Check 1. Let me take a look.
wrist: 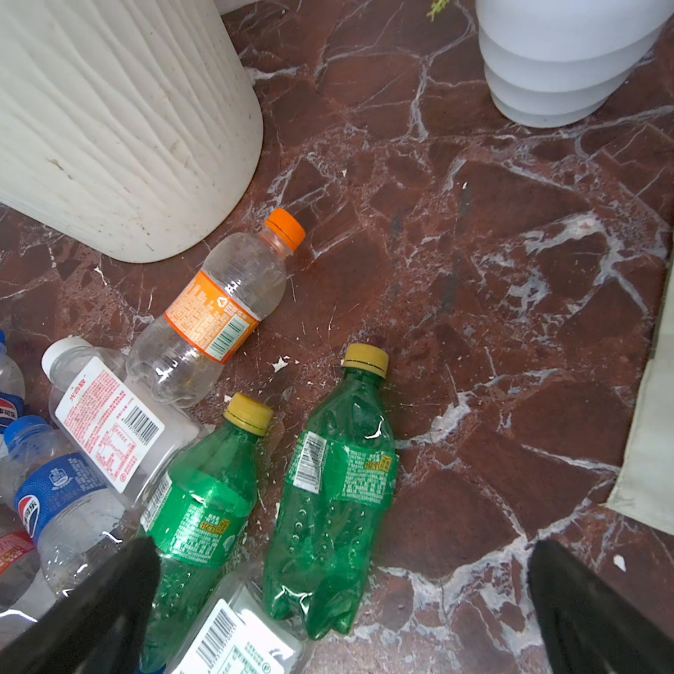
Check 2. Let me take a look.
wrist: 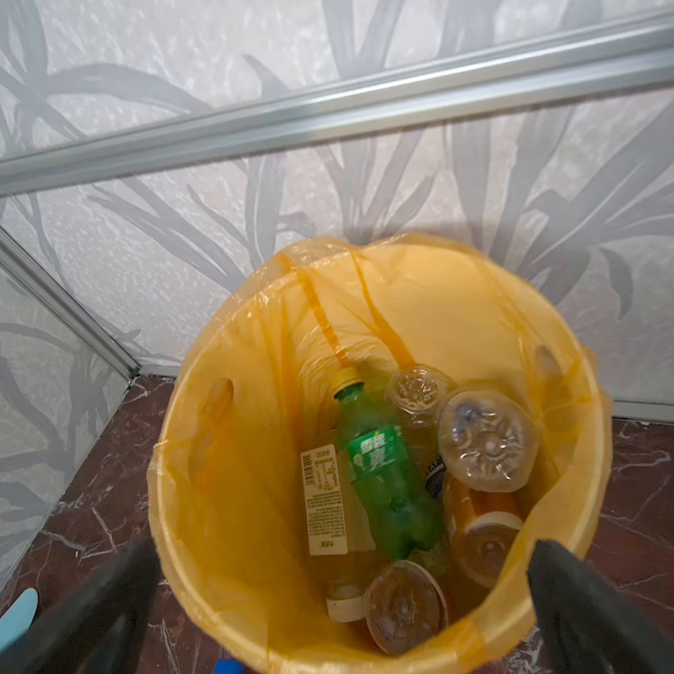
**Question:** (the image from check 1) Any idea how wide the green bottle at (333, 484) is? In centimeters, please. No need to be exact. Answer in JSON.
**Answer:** {"value_cm": 6}

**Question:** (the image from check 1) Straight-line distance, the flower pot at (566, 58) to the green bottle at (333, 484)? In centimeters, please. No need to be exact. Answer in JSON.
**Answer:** {"value_cm": 27}

